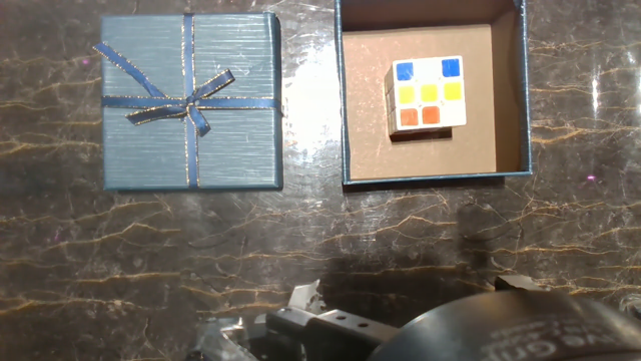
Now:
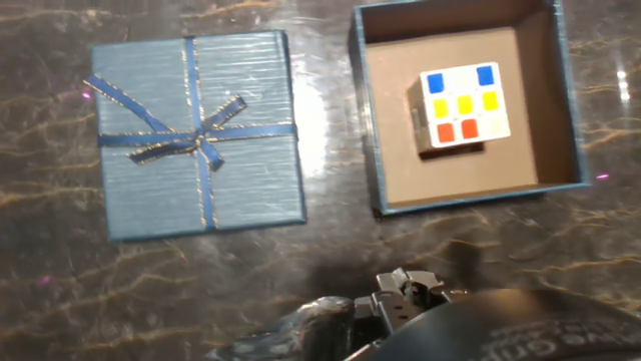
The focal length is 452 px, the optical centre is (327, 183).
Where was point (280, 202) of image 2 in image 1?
[258, 168]
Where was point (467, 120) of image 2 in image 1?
[429, 107]
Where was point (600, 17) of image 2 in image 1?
[573, 21]
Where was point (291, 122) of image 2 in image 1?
[274, 98]
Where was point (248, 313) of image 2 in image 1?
[224, 266]
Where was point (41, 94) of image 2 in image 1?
[56, 57]
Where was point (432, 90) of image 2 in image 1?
[399, 78]
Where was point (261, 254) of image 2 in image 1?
[239, 214]
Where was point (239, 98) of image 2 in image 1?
[228, 72]
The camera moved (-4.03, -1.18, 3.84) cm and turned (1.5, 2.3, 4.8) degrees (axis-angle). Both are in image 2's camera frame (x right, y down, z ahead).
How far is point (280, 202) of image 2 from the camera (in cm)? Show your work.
Same point in image 1: (258, 168)
Lens distortion: small
Without the rotation = (258, 168) rotated by (-1.5, -2.3, -4.8) degrees = (239, 186)
Shift in x = 239 - 280 = -41 px
Pixels from centre = 239 - 327 = -88 px
Depth = (focal length * move right - pixels from centre * move ahead) / shift = (452 * (-4.03) - (-88) * 3.84) / (-41) = (-1821.56 - (-337.92)) / (-41) = -1483.64 / (-41) = 36.2 cm
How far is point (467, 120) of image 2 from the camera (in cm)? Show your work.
Same point in image 1: (429, 107)
Lens distortion: small
Without the rotation = (429, 107) rotated by (-1.5, -2.3, -4.8) degrees = (404, 112)
Shift in x = 404 - 467 = -63 px
Pixels from centre = 404 - 327 = 77 px
Depth = (focal length * move right - pixels from centre * move ahead) / shift = (452 * (-4.03) - 77 * 3.84) / (-63) = (-1821.56 - 295.68) / (-63) = -2117.24 / (-63) = 33.6 cm
